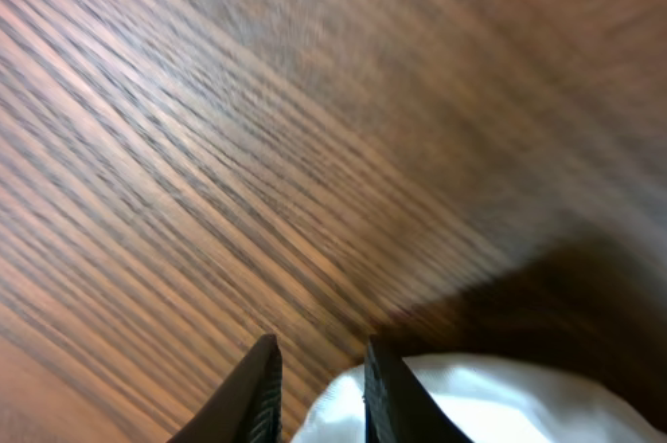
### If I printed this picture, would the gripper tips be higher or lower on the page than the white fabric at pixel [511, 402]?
higher

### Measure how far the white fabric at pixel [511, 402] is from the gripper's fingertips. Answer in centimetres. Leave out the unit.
4.1

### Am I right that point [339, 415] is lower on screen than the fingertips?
yes

